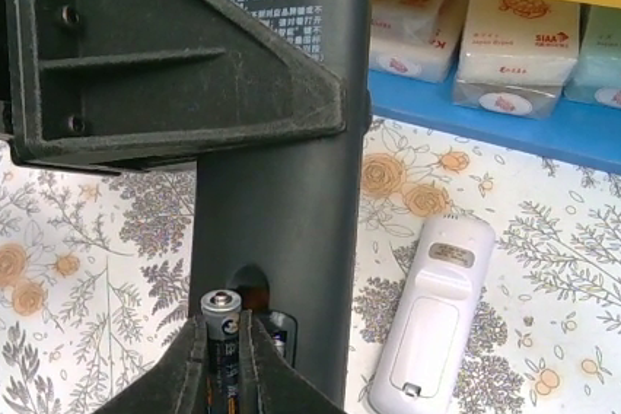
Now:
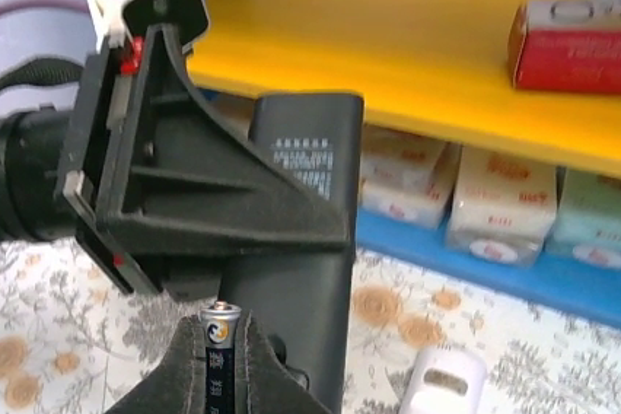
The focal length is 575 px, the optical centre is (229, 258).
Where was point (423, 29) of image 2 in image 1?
out of view
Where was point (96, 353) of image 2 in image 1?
[95, 252]
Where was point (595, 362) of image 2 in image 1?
[612, 217]
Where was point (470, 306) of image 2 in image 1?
[479, 167]
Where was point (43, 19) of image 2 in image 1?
out of view
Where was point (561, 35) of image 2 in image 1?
out of view
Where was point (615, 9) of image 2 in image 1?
out of view
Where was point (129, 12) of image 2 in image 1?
out of view
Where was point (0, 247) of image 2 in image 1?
out of view
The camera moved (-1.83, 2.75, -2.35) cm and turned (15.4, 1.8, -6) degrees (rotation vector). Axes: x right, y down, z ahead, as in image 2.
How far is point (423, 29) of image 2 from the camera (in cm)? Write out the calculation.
Same point in image 1: out of view, so can't triangulate
Estimated depth ≈ 44.5 cm
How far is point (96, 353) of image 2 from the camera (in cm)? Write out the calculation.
Same point in image 1: (95, 252)
Lens distortion: small
With the camera's turn undone = (95, 252) rotated by (-15.4, -1.8, 6) degrees = (64, 394)
Shift in y = 394 - 353 = 41 px
Pixels from centre = 394 - 258 = 136 px
Depth = (focal length * move down - pixels from centre * move ahead) / shift = (575 * 2.75 - 136 * (-2.35)) / 41 = (1581.25 - (-319.6)) / 41 = 1900.85 / 41 = 46.4 cm
